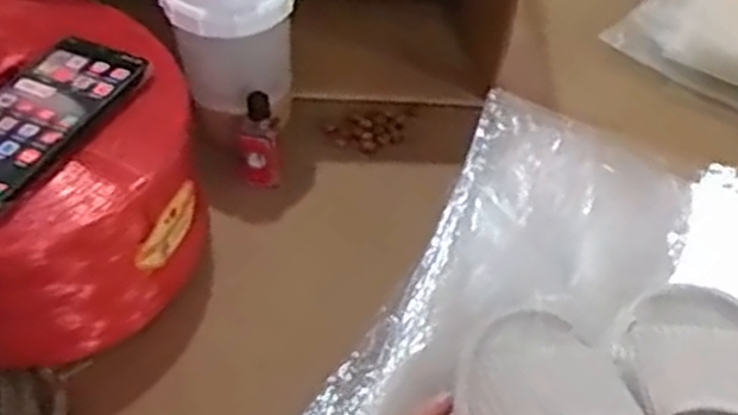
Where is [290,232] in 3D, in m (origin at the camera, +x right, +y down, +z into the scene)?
(-0.060, 0.020, 0.718)

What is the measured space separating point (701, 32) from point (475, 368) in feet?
1.56

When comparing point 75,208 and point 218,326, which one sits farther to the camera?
point 218,326

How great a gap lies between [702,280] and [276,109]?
1.177 ft

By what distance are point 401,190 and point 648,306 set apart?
22.6 cm

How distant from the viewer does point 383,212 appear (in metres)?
0.73

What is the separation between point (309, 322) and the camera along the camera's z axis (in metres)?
0.69

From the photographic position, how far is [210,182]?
2.551 feet

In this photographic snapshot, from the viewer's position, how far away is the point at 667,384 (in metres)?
0.54

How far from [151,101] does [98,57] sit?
0.176 feet

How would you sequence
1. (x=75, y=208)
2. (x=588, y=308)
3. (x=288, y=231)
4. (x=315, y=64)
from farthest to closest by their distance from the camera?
(x=315, y=64), (x=288, y=231), (x=588, y=308), (x=75, y=208)

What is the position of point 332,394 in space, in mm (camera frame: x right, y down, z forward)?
(-24, 128, 628)

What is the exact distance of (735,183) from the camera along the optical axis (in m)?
0.68

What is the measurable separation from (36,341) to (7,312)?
0.04 metres

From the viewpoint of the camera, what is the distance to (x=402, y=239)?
2.379 ft

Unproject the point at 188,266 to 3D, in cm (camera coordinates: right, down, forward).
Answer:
(-13.1, 4.3, 67.7)

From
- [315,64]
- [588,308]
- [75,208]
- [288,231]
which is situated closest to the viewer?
[75,208]

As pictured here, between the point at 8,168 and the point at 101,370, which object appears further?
the point at 101,370

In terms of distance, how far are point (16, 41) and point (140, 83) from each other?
10.2cm

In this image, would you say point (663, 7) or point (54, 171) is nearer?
point (54, 171)

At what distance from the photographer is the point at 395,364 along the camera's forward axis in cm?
62.0

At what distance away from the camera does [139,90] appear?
2.104 feet

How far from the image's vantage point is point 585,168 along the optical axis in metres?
0.69
